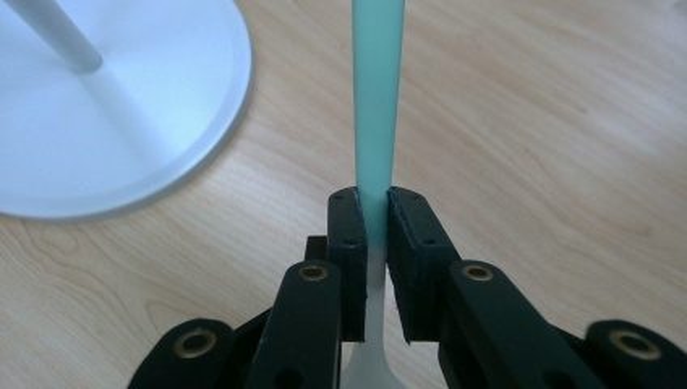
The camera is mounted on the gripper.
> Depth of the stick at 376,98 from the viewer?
~83 mm
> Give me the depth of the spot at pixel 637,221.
~235 mm
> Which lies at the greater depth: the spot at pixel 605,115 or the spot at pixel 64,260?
The spot at pixel 605,115
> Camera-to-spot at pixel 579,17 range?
~288 mm
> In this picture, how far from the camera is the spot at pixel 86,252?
~201 mm
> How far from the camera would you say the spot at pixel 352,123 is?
~240 mm
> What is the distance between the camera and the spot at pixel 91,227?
~205 mm
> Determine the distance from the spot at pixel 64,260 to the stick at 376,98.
~211 mm
